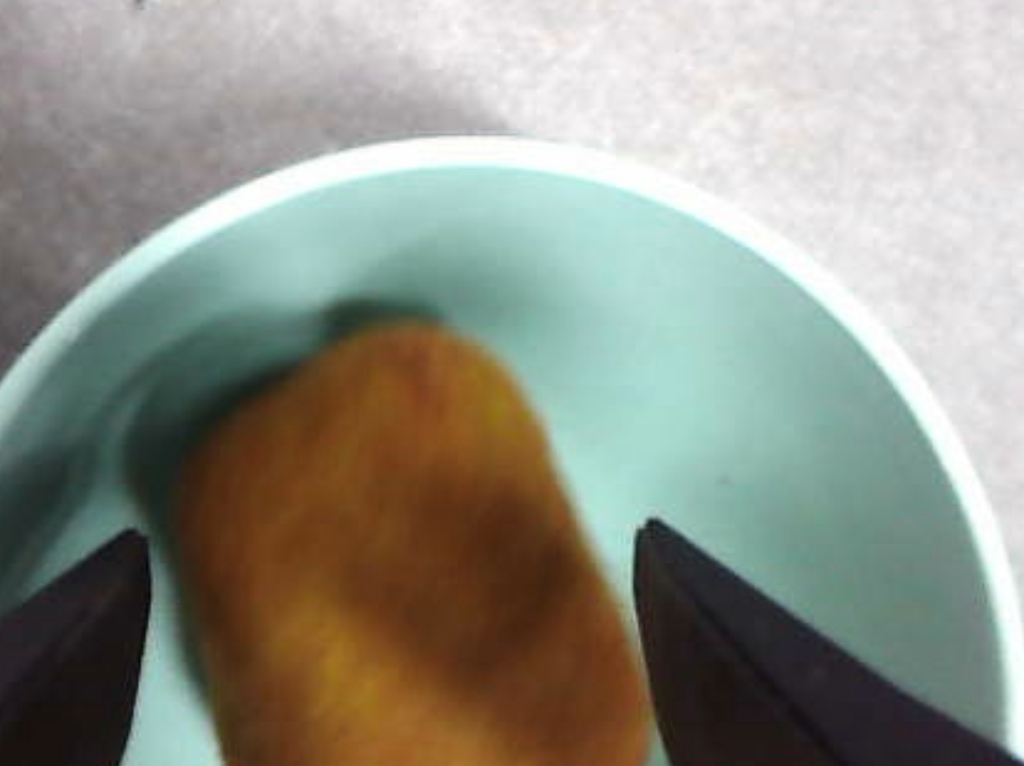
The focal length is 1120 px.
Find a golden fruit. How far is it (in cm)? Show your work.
Pixel: (404, 611)
Opposite edges: (207, 703), (593, 549)
Size in the image = sqrt((593 - 207)^2 + (703 - 549)^2) = 416 px
Actual size: about 5.0 cm
Depth = focal length * actual size / size in the image = 1120 * 5.0 / 416 = 13.5 cm
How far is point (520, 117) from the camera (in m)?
0.183
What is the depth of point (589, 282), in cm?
14.8
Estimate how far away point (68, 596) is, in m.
0.104
